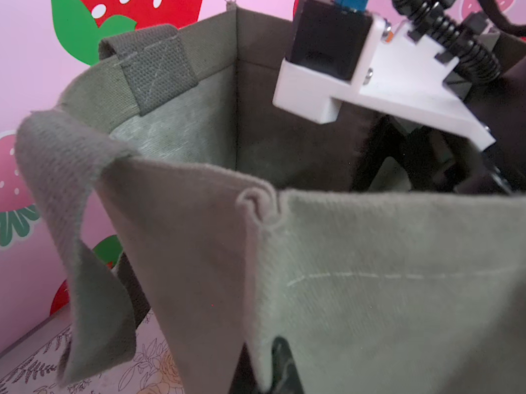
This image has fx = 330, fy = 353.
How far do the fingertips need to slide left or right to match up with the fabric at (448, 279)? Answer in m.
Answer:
right by 0.050 meters
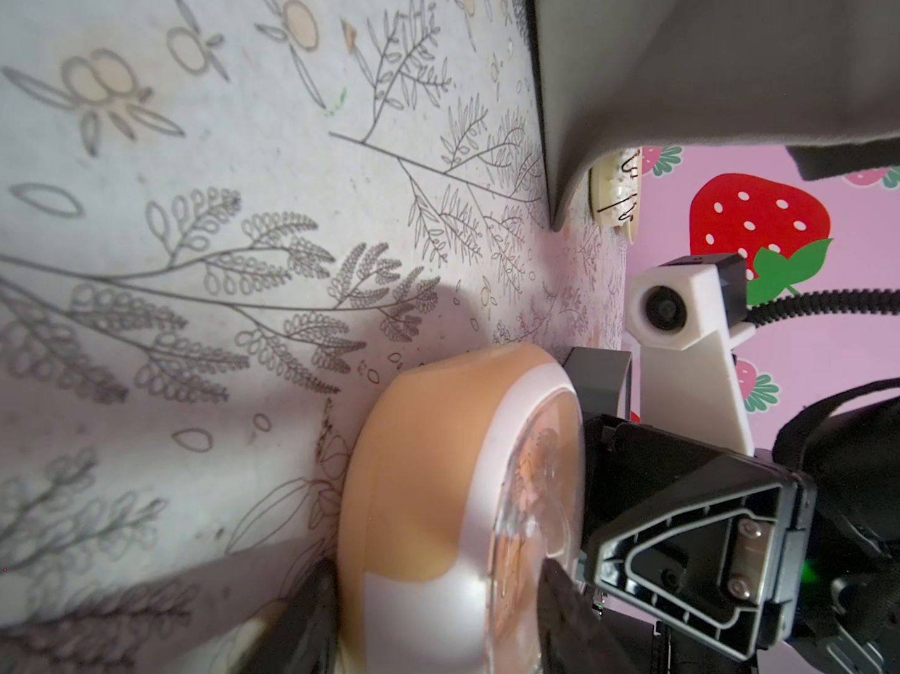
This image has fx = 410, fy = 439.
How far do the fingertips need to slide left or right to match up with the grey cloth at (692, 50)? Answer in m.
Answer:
right by 0.112 meters
